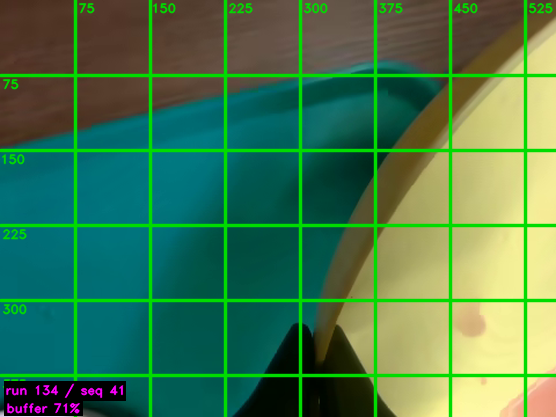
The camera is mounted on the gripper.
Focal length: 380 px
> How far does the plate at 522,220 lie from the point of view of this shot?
8.9cm.
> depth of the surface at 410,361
10.5cm.
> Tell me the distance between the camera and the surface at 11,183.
24.6cm.
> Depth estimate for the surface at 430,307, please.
9.8cm.
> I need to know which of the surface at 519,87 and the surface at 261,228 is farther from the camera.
The surface at 261,228.
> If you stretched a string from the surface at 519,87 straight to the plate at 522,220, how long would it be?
3.5cm.
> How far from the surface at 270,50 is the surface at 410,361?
19.3cm.
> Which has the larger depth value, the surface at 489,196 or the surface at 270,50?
The surface at 270,50.
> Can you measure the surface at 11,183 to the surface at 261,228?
15.5cm.
